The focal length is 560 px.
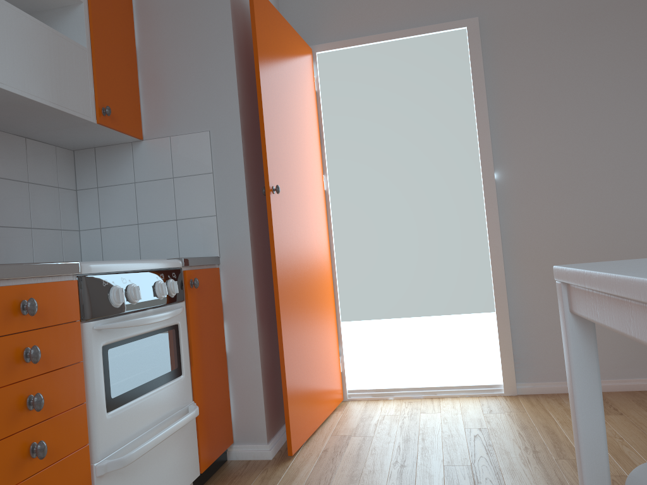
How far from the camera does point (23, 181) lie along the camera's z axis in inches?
88.5

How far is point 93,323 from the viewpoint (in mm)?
1489

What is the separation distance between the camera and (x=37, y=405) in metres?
1.22

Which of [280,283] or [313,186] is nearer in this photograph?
[280,283]

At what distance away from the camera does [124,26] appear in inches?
95.8

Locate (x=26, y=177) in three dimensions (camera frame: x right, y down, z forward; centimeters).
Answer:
(-113, -24, 226)

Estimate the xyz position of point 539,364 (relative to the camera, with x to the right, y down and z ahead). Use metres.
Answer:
(1.24, 0.68, 2.98)

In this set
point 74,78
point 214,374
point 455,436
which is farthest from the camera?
point 455,436

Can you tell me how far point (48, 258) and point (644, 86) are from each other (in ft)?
9.88

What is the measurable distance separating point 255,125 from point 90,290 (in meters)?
1.36

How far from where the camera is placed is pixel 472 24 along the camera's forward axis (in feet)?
10.1

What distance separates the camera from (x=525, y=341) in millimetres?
3000

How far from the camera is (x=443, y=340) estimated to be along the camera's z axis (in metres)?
11.5

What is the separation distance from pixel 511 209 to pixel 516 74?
74 centimetres

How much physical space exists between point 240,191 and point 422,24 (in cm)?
157

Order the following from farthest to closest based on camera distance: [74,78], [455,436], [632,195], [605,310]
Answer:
[632,195], [455,436], [74,78], [605,310]

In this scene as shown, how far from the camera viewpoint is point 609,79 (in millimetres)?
2938

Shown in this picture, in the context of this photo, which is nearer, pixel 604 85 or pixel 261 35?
pixel 261 35

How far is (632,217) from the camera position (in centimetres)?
290

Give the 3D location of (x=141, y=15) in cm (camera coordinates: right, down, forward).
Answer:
(-74, -100, 253)

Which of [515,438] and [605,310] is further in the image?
[515,438]

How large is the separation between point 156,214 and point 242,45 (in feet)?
2.82

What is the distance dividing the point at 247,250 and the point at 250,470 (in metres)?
0.89
